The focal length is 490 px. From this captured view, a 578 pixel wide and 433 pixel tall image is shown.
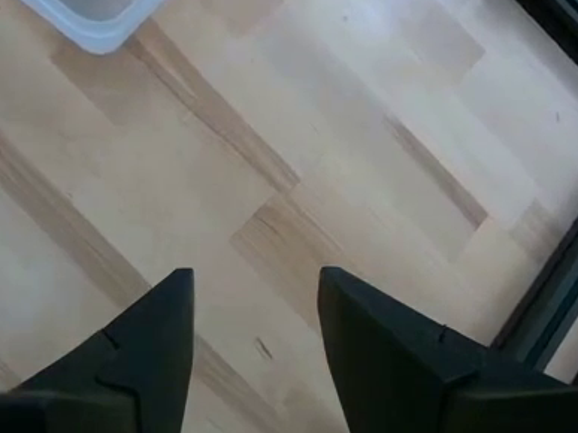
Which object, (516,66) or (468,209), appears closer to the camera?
(468,209)

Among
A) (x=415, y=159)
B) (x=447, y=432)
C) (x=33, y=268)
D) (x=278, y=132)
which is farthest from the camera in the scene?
(x=415, y=159)

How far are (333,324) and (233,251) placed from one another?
16.2 cm

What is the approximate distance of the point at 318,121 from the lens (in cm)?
28.9

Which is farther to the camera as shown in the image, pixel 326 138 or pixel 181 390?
pixel 326 138

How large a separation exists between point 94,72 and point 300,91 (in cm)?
11.7

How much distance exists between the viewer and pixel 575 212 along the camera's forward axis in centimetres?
34.3

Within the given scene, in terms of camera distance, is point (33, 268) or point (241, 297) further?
point (241, 297)

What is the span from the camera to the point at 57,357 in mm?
216

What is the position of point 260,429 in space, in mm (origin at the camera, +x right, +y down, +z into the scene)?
(-15, 106, 244)

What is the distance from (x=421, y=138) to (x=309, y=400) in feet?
0.557

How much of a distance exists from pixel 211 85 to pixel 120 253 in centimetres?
10.6

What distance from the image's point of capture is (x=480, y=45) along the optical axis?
1.123 feet

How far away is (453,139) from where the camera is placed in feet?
1.049

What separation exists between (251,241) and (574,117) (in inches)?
9.80

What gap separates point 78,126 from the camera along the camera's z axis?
23.9 cm

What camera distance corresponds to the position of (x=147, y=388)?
0.057 m

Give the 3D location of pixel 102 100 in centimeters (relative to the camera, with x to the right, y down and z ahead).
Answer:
(-9.9, -6.1, 24.6)

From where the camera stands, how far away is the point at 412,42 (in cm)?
32.4

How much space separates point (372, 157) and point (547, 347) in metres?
0.145

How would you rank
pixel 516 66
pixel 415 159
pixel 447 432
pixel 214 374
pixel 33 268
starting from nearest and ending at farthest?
1. pixel 447 432
2. pixel 33 268
3. pixel 214 374
4. pixel 415 159
5. pixel 516 66

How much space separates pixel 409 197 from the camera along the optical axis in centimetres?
30.0

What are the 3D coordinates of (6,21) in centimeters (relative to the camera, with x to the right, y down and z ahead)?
(-14.8, -10.2, 23.5)
